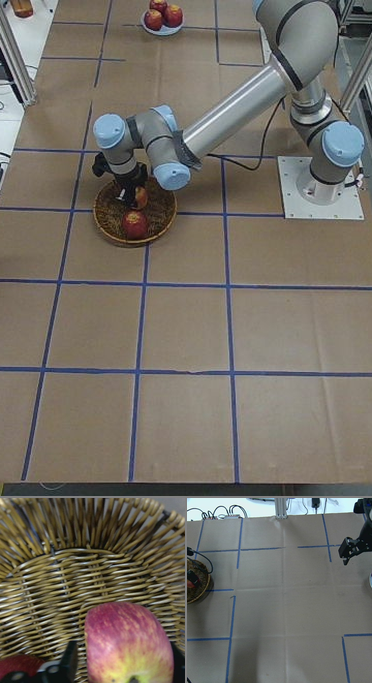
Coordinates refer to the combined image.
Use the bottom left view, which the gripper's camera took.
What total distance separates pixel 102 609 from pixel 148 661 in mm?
44

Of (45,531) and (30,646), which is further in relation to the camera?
(30,646)

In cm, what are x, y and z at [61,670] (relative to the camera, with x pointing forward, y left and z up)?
(11.3, 2.0, -5.0)

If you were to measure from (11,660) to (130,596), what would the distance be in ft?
0.35

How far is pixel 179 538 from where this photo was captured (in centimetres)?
11.4

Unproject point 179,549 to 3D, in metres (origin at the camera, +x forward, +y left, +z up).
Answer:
(0.121, -0.060, 0.028)

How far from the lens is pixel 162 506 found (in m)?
0.10

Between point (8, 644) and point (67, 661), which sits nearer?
point (67, 661)

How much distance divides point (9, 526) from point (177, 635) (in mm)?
162

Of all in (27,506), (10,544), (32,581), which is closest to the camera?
(27,506)

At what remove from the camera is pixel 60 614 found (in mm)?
156

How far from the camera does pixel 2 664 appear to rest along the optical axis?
5.19 inches

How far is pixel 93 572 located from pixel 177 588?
0.233ft

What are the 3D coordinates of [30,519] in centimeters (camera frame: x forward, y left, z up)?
(11.3, 3.8, 4.4)

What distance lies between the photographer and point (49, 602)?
0.500 feet

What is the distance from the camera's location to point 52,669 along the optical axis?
4.32 inches

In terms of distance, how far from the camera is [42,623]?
0.16 metres

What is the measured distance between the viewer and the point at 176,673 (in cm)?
11.5

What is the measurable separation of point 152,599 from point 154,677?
73 millimetres

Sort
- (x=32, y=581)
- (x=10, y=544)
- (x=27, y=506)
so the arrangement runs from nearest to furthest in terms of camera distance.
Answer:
(x=27, y=506) < (x=10, y=544) < (x=32, y=581)

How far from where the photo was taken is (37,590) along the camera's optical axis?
0.490 ft
